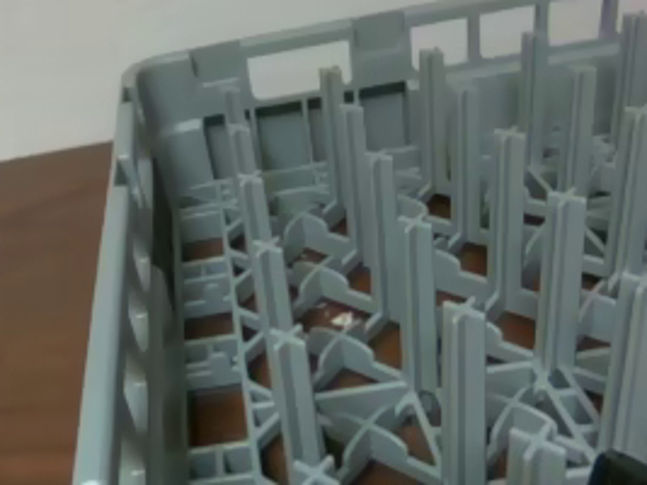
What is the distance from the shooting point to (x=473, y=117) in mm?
464

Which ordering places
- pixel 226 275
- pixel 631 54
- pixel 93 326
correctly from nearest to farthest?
pixel 93 326, pixel 226 275, pixel 631 54

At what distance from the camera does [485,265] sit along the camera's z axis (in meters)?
0.42

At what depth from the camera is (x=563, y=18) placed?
0.52m

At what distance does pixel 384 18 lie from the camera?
0.46 meters

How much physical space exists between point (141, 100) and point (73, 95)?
0.18 meters

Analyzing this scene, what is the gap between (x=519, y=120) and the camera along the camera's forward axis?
19.08 inches

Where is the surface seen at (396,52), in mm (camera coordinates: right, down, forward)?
(40, -110, 470)

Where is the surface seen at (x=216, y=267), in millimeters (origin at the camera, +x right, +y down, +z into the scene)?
(-56, 13, 407)

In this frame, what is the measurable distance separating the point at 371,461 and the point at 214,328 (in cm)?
11.0

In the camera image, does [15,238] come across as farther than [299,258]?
Yes

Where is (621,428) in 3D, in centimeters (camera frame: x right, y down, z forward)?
(9.6, 6.1, 28.1)

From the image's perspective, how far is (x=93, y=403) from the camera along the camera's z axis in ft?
0.66

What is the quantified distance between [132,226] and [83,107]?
0.32 metres

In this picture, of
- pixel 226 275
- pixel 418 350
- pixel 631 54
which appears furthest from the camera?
pixel 631 54

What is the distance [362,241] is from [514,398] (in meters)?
0.12

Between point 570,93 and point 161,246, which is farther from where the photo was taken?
point 570,93

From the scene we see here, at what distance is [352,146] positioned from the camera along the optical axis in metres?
0.43

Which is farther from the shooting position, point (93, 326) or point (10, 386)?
point (10, 386)

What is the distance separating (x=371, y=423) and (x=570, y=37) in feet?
1.07

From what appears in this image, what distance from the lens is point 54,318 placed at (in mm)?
405

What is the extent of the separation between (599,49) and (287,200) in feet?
0.65

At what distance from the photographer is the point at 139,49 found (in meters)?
0.57
